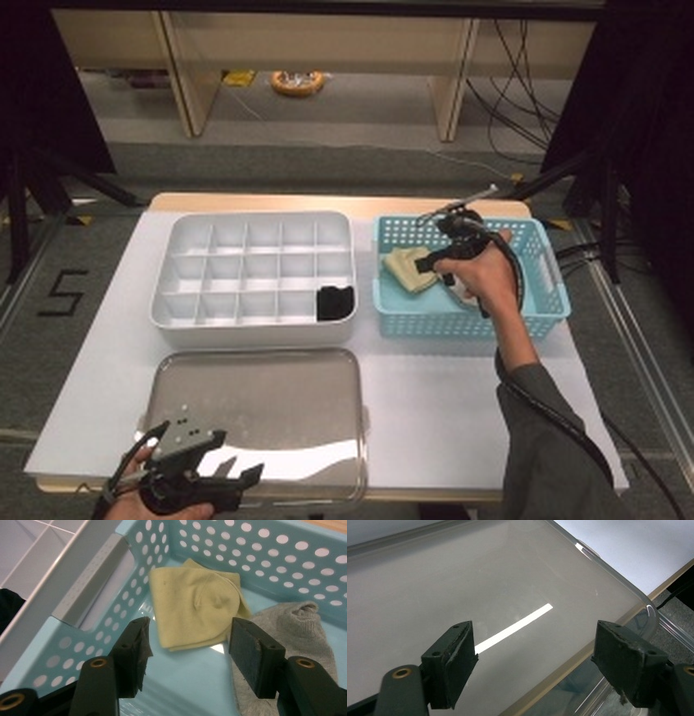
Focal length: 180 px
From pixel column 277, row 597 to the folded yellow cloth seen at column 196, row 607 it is 3.6 inches.
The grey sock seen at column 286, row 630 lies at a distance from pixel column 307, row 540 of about 2.8 inches.
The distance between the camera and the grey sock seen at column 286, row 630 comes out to 5.9 inches.
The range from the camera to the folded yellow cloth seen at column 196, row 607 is 7.2 inches.
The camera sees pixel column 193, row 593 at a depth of 7.3 inches.
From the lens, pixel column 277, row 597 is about 7.6 inches away.
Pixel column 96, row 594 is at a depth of 5.5 inches.
